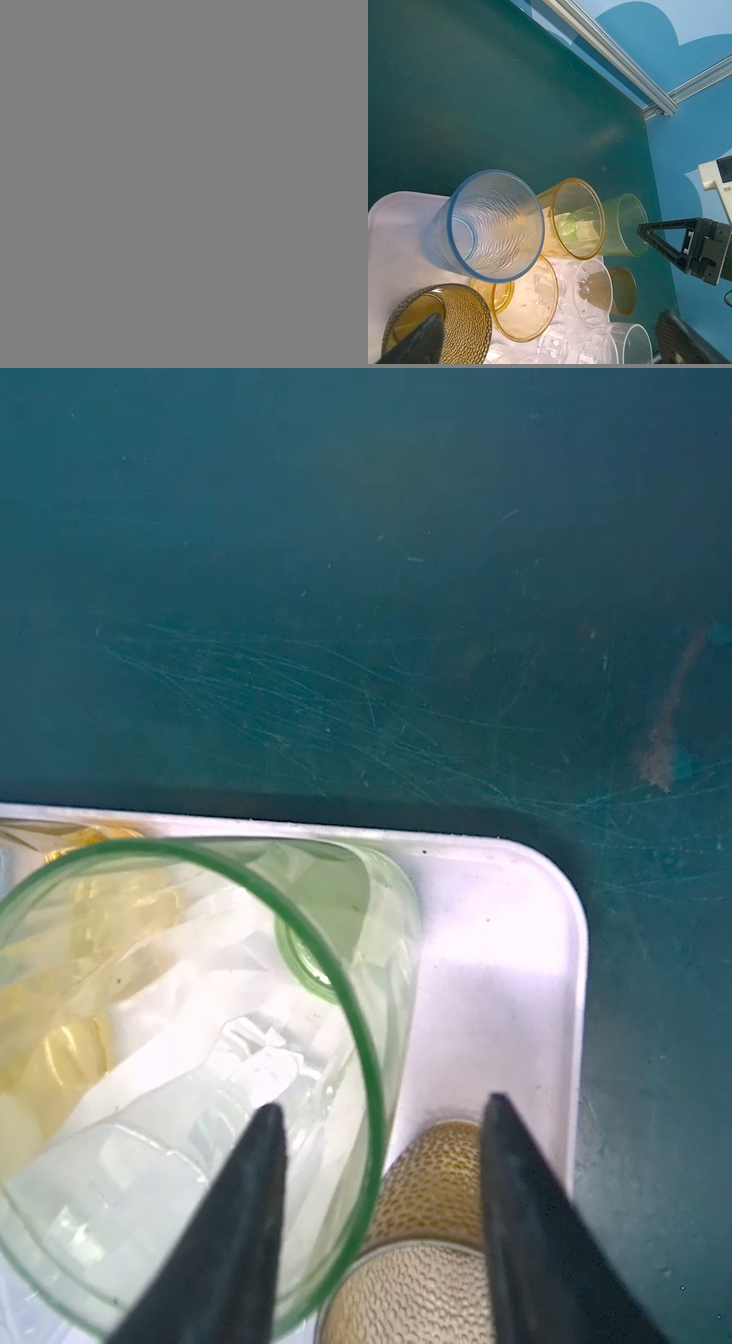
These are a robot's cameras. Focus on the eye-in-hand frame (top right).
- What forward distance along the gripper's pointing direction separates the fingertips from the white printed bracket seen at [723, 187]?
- about 6 in
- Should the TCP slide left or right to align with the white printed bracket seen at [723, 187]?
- right
